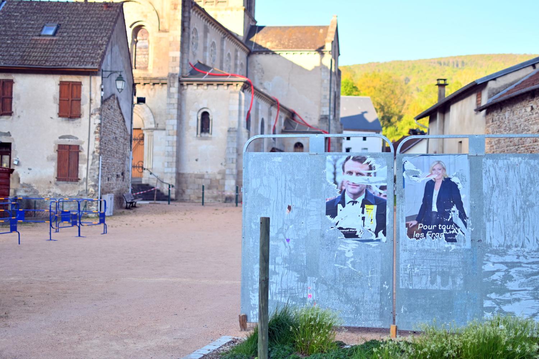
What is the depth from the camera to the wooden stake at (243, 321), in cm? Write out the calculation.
Edges: (242, 313), (243, 331)
Physical span across the line of sight ≈ 19.0 cm
Span in the image = √((243 − 242)² + (331 − 313)²) = 18 px
Focal length ≈ 600 px
Depth = focal length × physical span / span in the image = 600 × 19.0 / 18 = 633.3 cm
